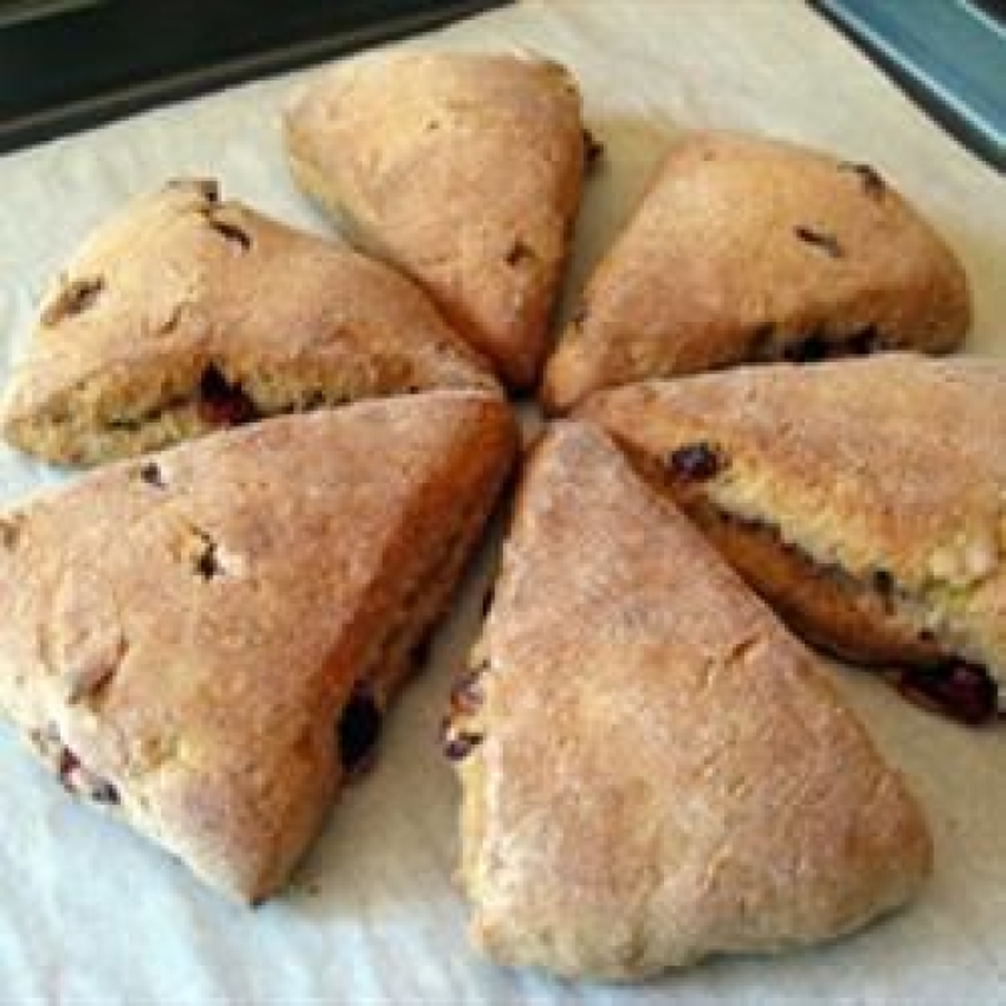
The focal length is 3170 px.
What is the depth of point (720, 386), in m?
0.59
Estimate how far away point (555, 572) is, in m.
0.56
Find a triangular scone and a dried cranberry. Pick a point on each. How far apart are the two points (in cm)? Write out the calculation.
Triangular scone: pixel (658, 748), depth ~ 52.8 cm
Dried cranberry: pixel (953, 691), depth ~ 56.6 cm
Difference across the image ~ 5.5 cm
Depth difference = 56.6 - 52.8 = 3.8 cm
Distance = sqrt(difference across the image**2 + depth difference**2) = sqrt(5.5**2 + 3.8**2) = 6.7 cm
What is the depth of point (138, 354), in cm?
60.1
